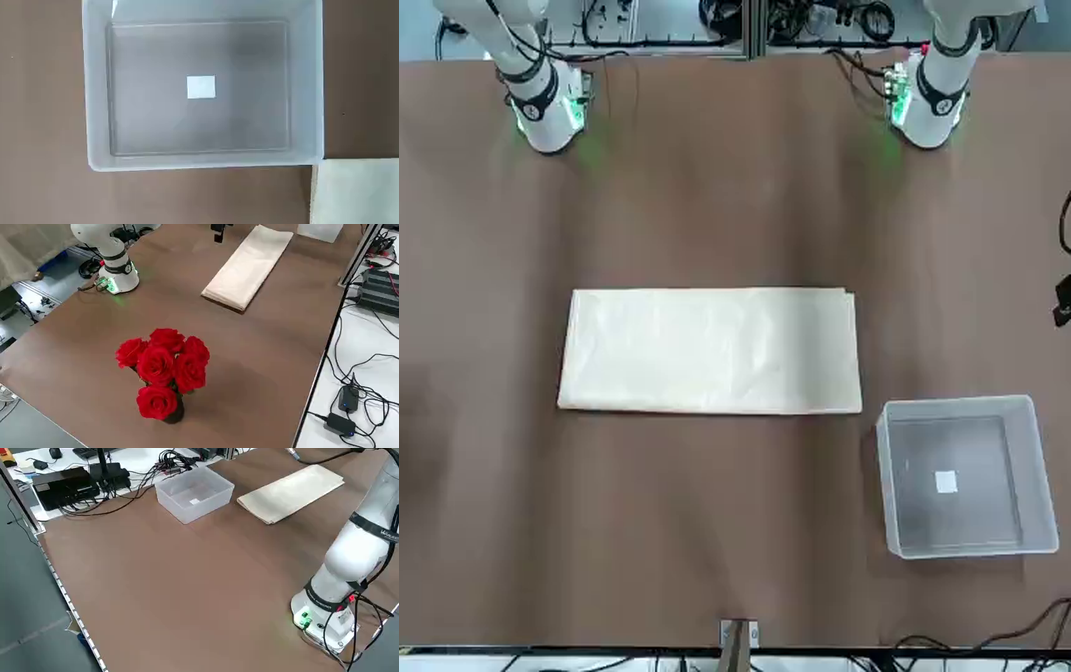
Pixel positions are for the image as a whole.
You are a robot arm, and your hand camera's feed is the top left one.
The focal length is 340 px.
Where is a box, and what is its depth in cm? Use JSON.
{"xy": [201, 78], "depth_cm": 55.9}
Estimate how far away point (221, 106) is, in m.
0.561
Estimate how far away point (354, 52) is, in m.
0.553
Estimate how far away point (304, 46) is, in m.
0.504
